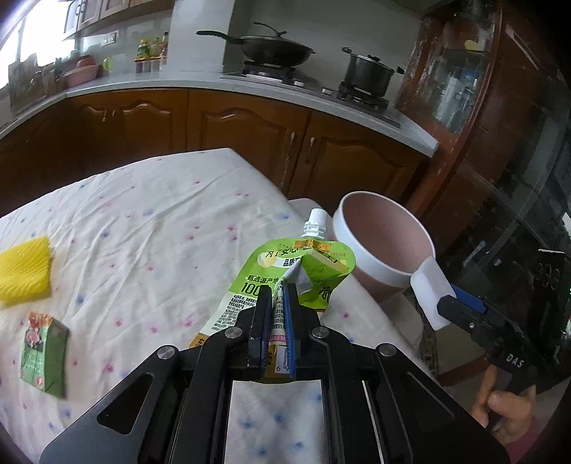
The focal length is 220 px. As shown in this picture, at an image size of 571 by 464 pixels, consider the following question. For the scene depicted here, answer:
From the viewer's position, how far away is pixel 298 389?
0.558 ft

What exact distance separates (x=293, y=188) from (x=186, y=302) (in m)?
0.73

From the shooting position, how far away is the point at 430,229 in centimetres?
70.3

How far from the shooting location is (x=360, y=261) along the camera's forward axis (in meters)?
0.30

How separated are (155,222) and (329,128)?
24.91 inches

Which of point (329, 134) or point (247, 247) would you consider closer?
point (247, 247)

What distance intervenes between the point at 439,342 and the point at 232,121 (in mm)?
1536

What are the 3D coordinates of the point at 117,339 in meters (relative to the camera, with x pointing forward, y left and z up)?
(0.161, 0.158, -0.104)

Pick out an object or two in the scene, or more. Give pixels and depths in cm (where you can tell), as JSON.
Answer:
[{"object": "cloth-covered table", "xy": [150, 221], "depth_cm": 27.4}, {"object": "small green carton", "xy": [44, 353]}, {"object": "yellow ribbed sponge", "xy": [25, 271]}, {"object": "lidded pot", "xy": [367, 72], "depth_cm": 66.9}, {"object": "grey counter", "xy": [213, 85], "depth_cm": 61.2}, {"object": "pink bin", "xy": [385, 243], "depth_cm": 45.2}]

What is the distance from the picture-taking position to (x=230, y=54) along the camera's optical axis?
770 mm

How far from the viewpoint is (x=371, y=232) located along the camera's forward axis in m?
0.46

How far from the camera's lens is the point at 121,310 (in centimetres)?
18.4

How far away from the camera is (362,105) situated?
2.415 ft

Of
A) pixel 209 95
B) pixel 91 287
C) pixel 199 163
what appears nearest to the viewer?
pixel 91 287

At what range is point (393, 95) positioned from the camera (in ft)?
3.08

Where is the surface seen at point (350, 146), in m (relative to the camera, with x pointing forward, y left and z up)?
(0.705, -0.265, 0.311)

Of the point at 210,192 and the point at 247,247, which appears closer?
the point at 247,247

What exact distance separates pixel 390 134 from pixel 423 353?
108.9 centimetres
